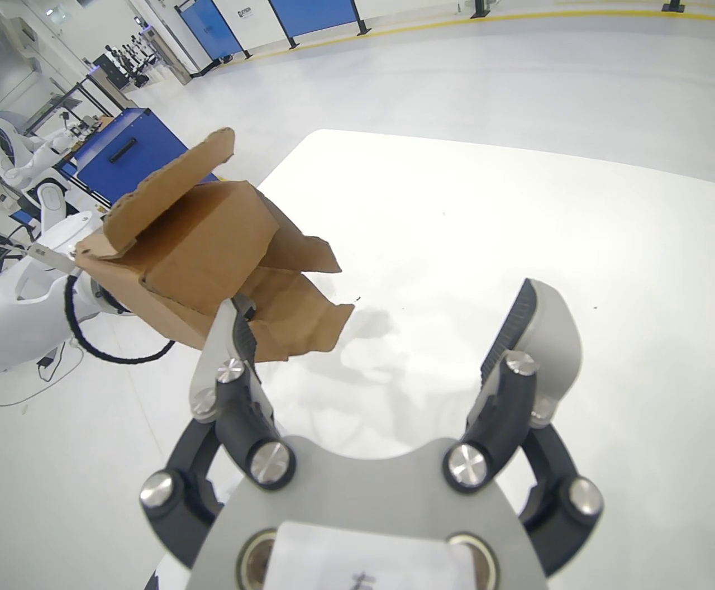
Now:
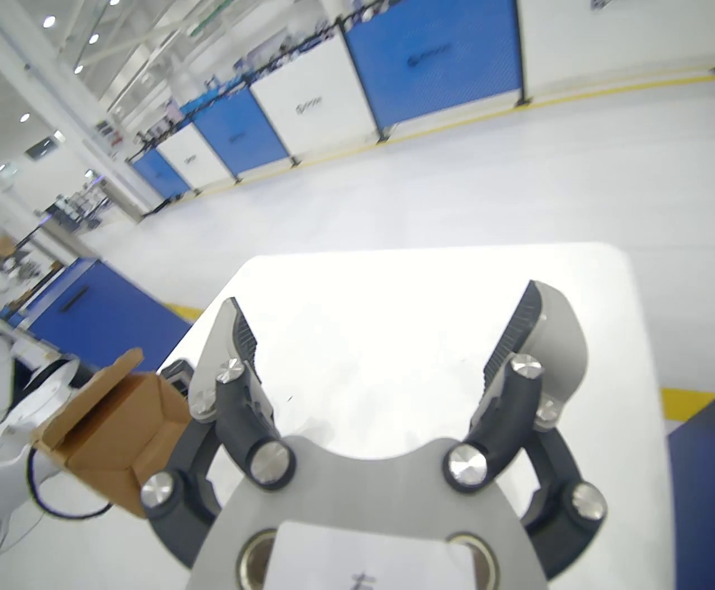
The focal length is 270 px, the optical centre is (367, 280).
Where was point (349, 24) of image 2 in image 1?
out of view
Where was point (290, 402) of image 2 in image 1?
[359, 301]
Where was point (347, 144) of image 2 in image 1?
[436, 12]
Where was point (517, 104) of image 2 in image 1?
[666, 8]
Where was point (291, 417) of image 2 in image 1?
[359, 317]
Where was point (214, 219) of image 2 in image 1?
[264, 89]
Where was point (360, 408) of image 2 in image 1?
[448, 326]
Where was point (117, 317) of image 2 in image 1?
hidden
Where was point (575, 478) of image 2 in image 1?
on the gripper
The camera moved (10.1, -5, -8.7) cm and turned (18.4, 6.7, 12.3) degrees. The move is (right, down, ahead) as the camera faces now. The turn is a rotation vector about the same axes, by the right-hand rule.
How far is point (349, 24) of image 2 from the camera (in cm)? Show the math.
Match in image 1: out of view, so can't triangulate
Estimated depth ≈ 257.8 cm
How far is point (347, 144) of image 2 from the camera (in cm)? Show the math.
Match in image 1: (436, 12)
Lens distortion: too large to triangulate
Estimated depth ≈ 354.9 cm
